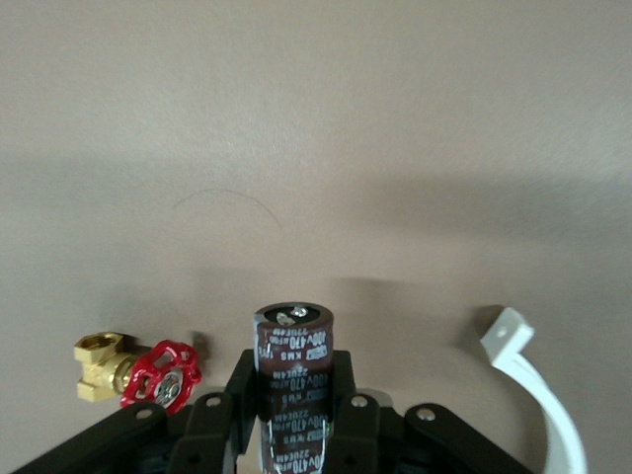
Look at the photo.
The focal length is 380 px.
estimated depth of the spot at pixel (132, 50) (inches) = 8
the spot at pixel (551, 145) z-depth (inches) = 7
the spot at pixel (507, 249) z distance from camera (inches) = 8
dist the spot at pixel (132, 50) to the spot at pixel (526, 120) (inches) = 8
